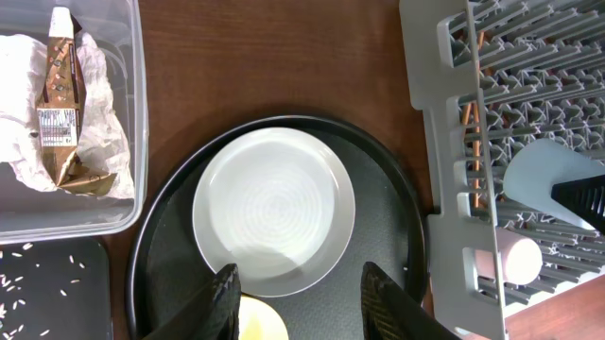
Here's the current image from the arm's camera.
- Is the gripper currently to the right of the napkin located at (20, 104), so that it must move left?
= Yep
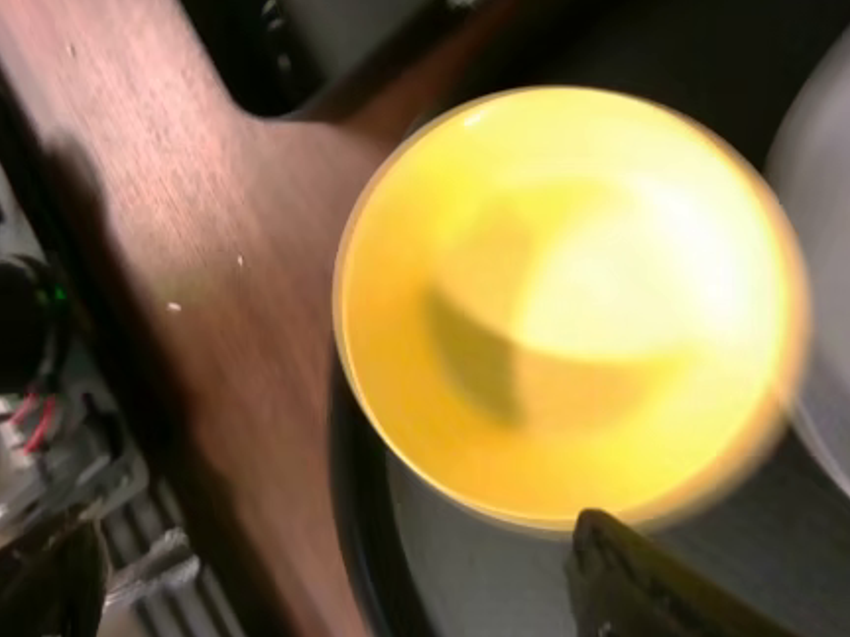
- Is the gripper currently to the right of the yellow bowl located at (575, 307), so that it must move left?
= Nope
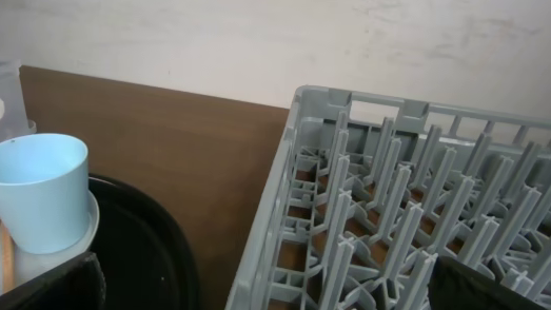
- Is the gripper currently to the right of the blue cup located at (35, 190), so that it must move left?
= Yep
